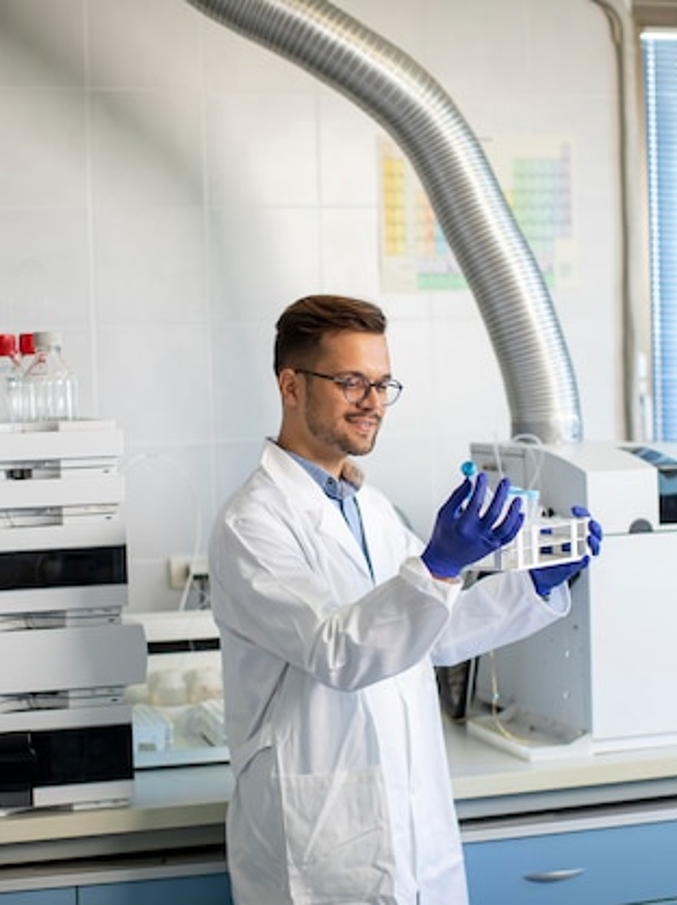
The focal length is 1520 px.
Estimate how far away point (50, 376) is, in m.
2.60
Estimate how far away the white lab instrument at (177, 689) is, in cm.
291.0
